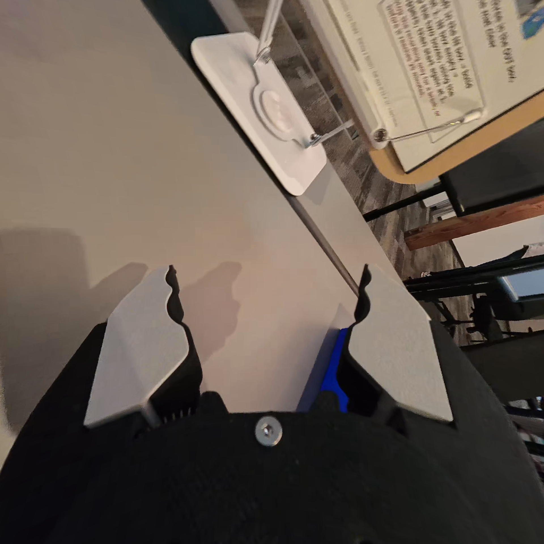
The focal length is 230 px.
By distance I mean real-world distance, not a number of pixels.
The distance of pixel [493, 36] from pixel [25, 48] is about 37 cm.
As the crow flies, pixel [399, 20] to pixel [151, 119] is 23 cm.
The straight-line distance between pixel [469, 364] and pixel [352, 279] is 35 cm.
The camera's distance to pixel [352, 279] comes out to 41 cm.
